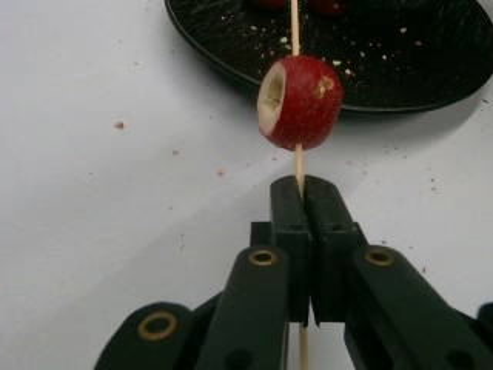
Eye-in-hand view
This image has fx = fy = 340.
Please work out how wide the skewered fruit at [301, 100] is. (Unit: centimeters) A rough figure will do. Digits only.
2
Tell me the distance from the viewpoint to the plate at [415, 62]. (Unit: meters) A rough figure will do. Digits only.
0.20
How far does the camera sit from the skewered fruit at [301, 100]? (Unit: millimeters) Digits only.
86
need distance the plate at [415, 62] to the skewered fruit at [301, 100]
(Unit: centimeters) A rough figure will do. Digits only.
15
